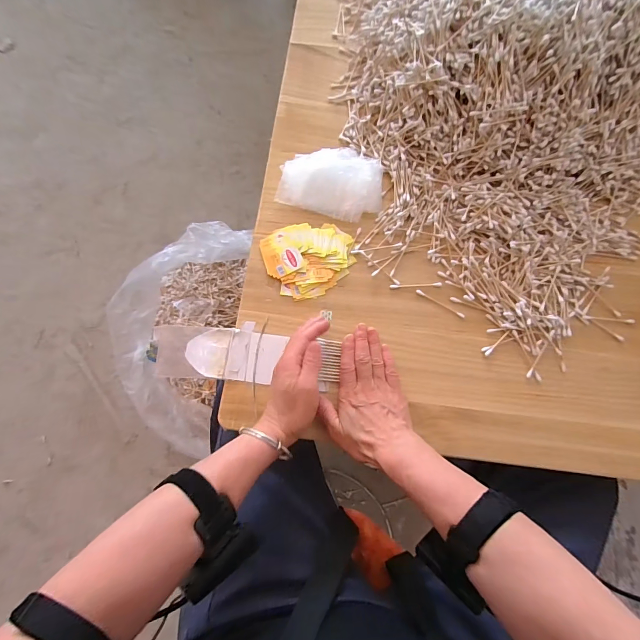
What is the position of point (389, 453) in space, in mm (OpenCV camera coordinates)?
(71, 136, 366)

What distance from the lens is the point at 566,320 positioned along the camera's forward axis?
46.2 centimetres

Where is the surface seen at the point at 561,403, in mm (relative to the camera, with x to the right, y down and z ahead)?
(297, 103, 439)

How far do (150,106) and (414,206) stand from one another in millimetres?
1234

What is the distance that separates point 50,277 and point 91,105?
1.959ft

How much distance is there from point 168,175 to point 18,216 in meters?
0.501

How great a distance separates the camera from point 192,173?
3.546 ft

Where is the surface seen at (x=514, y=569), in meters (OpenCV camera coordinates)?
(0.145, 0.186, 0.266)

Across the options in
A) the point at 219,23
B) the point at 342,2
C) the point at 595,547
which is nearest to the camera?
the point at 595,547

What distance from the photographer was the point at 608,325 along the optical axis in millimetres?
464

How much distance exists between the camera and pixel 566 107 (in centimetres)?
47.2

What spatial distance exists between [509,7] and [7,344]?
1.442 meters

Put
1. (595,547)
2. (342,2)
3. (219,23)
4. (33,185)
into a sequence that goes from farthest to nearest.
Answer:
1. (219,23)
2. (33,185)
3. (342,2)
4. (595,547)

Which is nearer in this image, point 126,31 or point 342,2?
point 342,2

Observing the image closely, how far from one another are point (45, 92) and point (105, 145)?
380 millimetres

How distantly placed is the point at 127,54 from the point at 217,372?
4.457 ft

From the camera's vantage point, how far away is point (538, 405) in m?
0.437

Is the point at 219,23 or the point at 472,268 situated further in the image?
the point at 219,23

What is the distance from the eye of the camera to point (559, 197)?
49.2 centimetres

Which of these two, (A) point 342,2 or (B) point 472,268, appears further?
(A) point 342,2

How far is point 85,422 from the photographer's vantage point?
98.8cm

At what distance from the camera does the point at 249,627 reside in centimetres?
33.4

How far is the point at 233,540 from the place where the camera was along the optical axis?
1.089 ft
